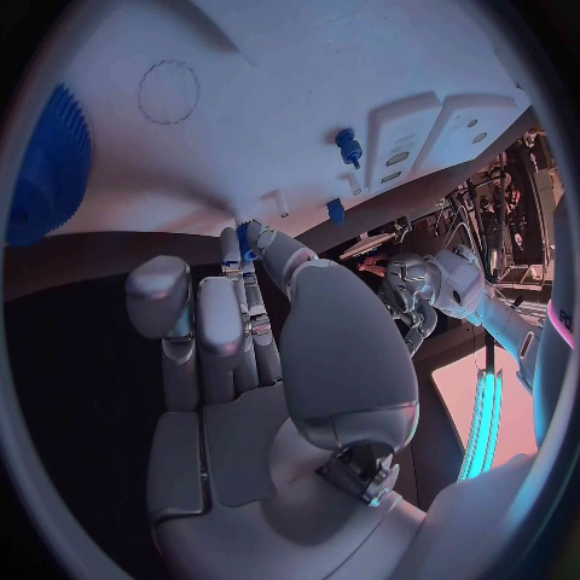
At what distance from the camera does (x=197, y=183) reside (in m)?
0.082

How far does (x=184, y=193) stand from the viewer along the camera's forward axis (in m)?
0.083

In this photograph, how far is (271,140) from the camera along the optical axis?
0.253 ft

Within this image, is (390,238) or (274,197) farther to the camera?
(390,238)

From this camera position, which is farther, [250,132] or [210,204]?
[210,204]

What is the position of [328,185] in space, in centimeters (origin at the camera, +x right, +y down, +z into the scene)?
(4.3, -8.5, 15.0)

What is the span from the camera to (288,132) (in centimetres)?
7.5

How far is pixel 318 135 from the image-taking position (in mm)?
84

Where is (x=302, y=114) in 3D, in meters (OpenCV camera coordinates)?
(0.009, -0.073, 0.066)

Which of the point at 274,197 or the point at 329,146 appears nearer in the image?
the point at 329,146

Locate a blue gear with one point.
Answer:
(48, 163)

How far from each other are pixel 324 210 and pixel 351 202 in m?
0.044

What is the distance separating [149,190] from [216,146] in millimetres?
43

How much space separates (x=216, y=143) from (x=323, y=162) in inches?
3.24

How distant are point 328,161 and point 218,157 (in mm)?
84

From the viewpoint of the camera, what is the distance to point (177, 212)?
0.308 feet

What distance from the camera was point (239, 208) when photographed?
13.0 cm

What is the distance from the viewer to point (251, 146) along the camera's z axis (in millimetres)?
76
